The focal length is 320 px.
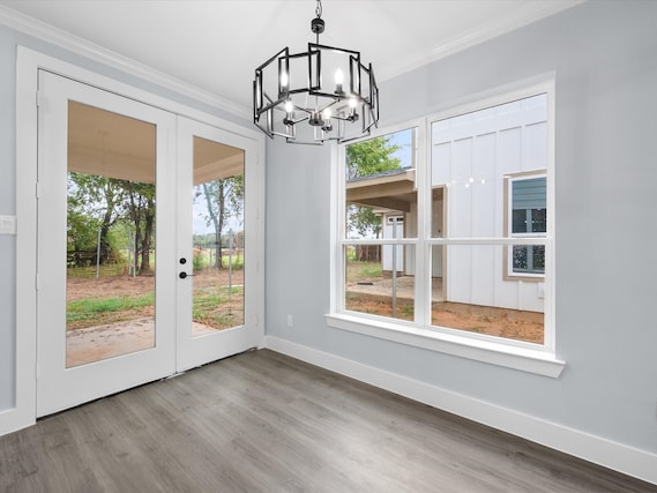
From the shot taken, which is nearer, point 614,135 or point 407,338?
point 614,135

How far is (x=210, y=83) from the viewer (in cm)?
308

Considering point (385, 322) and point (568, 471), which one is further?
point (385, 322)

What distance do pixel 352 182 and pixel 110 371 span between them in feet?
8.89

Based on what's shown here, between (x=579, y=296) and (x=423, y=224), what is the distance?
3.86 feet

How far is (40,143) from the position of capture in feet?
7.55

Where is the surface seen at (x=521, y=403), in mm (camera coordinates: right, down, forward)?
(1280, 1042, 2104)

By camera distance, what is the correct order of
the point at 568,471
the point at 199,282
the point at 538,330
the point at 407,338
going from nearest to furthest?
the point at 568,471
the point at 538,330
the point at 407,338
the point at 199,282

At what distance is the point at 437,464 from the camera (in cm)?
184

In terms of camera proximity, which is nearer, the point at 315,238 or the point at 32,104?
the point at 32,104

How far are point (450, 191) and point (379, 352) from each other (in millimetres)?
1531

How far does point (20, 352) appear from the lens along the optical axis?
2199mm

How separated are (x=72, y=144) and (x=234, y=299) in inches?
78.3

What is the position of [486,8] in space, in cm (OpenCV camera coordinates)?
(104, -156, 208)

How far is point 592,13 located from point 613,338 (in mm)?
1919

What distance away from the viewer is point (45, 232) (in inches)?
91.4

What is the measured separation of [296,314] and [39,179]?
2.46 meters

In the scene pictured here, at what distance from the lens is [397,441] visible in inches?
81.0

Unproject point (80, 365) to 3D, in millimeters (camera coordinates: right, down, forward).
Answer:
(-1912, 917, 2490)

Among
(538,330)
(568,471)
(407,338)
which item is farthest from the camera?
(407,338)

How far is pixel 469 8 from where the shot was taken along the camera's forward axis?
208cm

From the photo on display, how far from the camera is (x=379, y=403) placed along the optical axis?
2.55 m

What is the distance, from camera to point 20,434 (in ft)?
7.00
